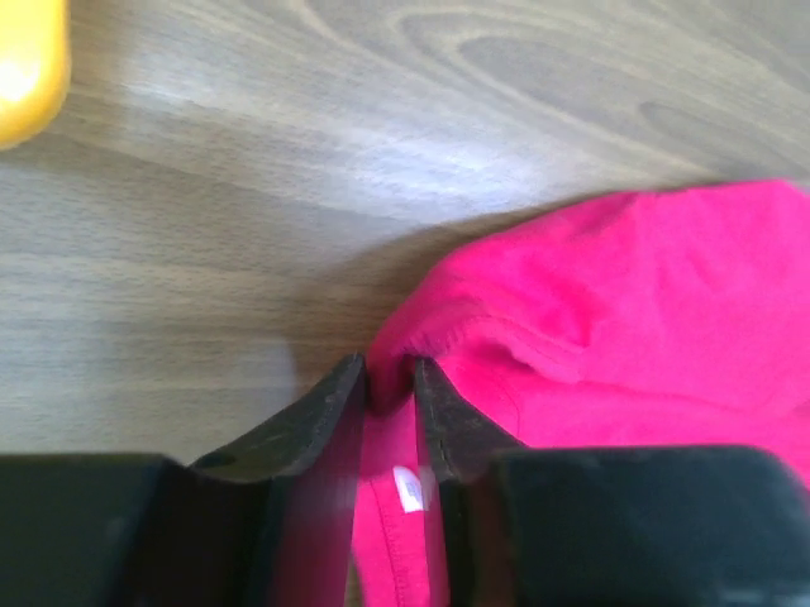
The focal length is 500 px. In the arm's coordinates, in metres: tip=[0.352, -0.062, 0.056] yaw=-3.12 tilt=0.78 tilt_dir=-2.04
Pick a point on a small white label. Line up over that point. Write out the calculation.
Small white label: pixel (409, 486)
Going straight down, the gripper lands at: (389, 364)
Error right in the picture ~ 0.019 m
Error up in the picture ~ -0.061 m
Picture right, in the arm's axes = (cos(yaw), sin(yaw)) = (cos(-3.12), sin(-3.12)) = (-1.000, -0.022)
Picture up, in the arm's axes = (-sin(yaw), cos(yaw)) = (0.022, -1.000)
Move = error right * picture right + error up * picture up = 0.019 * (-1.000, -0.022) + (-0.061) * (0.022, -1.000) = (-0.020, 0.061) m
Target = tip + move = (0.352, -0.062) + (-0.020, 0.061) = (0.332, -0.001) m
Length of the move = sqrt((-0.020)**2 + 0.061**2) = 0.064 m
Lined up before moving (within 0.02 m)? 0.064 >= 0.02, so no
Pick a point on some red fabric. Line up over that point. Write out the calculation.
Red fabric: pixel (637, 316)
Going straight down, the gripper lands at: (389, 364)
Error right in the picture ~ 0.120 m
Error up in the picture ~ -0.002 m
Picture right, in the arm's axes = (cos(yaw), sin(yaw)) = (cos(-3.12), sin(-3.12)) = (-1.000, -0.022)
Picture up, in the arm's axes = (-sin(yaw), cos(yaw)) = (0.022, -1.000)
Move = error right * picture right + error up * picture up = 0.120 * (-1.000, -0.022) + (-0.002) * (0.022, -1.000) = (-0.120, -0.001) m
Target = tip + move = (0.352, -0.062) + (-0.120, -0.001) = (0.232, -0.063) m
Length of the move = sqrt((-0.120)**2 + (-0.001)**2) = 0.120 m
Lined up before moving (within 0.02 m)? 0.120 >= 0.02, so no
